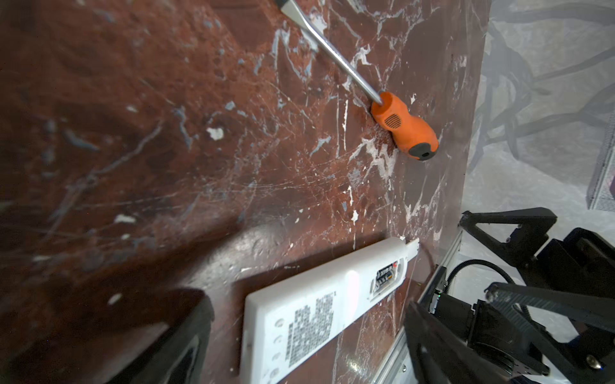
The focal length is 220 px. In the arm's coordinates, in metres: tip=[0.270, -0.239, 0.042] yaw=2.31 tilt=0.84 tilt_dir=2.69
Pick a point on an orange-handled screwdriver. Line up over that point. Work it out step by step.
Orange-handled screwdriver: at (415, 138)
Going straight down, the gripper lands at: (273, 293)
Error right in the picture ~ 0.145 m
Error up in the picture ~ 0.075 m
Picture right, in the arm's axes = (cos(yaw), sin(yaw)) = (cos(2.31), sin(2.31)) = (-0.674, 0.739)
Picture up, in the arm's axes = (-sin(yaw), cos(yaw)) = (-0.739, -0.674)
Move = error right * picture right + error up * picture up = 0.145 * (-0.674, 0.739) + 0.075 * (-0.739, -0.674) = (-0.153, 0.057) m
Goal = tip + move = (0.270, -0.239) + (-0.153, 0.057) = (0.117, -0.182) m
Length of the move = sqrt((-0.153)**2 + 0.057**2) = 0.163 m
Already lined up (within 0.02 m)? 0.163 >= 0.02, so no
